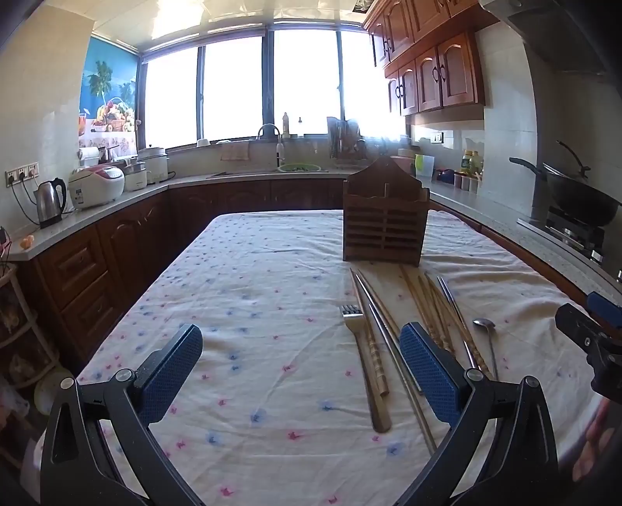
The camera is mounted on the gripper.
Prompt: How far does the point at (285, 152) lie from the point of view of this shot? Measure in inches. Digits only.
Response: 71.0

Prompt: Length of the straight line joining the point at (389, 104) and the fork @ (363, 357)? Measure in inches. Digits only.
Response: 82.6

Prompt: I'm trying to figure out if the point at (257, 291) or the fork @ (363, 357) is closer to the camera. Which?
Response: fork @ (363, 357)

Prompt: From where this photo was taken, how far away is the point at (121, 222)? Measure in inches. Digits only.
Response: 36.8

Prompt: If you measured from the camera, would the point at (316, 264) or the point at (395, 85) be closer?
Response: point at (316, 264)

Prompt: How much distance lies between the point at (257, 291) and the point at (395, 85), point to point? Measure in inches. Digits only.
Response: 78.1

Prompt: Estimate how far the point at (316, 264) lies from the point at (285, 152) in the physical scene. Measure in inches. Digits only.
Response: 64.6

